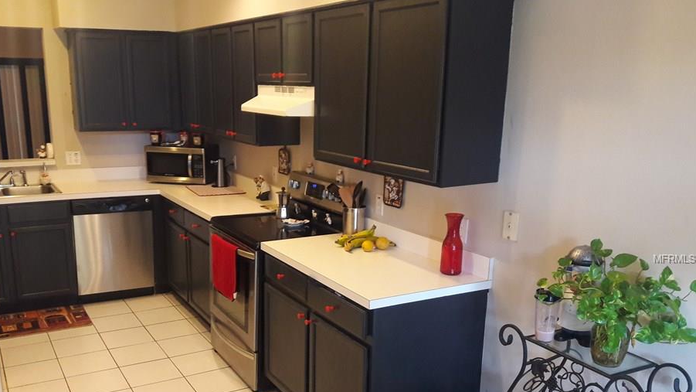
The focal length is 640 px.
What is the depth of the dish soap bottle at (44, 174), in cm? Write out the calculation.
Endpoints: (42, 160), (45, 184)
Actual size ≈ 19.7 cm
Size in pixels = sqrt((45 - 42)^2 + (184 - 160)^2) = 24 px
Depth = focal length * actual size / size in pixels = 640 * 19.7 / 24 = 525.3 cm
